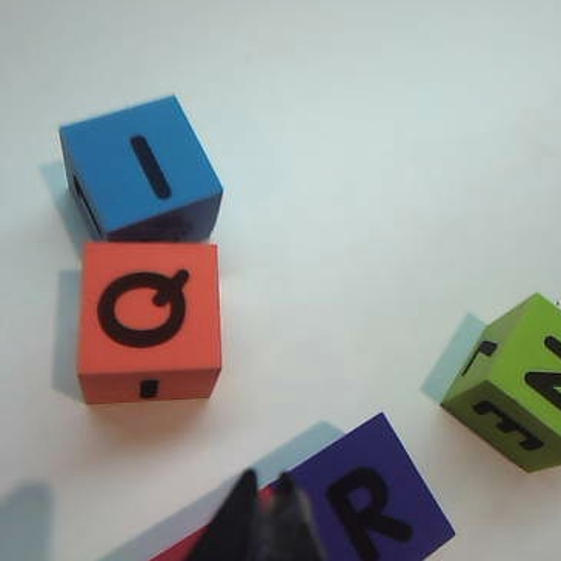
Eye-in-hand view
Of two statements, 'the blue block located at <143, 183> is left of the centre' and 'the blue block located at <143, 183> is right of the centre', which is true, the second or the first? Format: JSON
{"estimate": "the first"}
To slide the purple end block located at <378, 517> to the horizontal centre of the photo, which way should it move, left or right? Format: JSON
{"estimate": "left"}
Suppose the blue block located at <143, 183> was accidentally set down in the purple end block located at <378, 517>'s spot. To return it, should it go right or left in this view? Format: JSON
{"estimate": "left"}
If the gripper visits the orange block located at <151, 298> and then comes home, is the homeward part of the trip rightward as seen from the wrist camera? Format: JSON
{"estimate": "yes"}
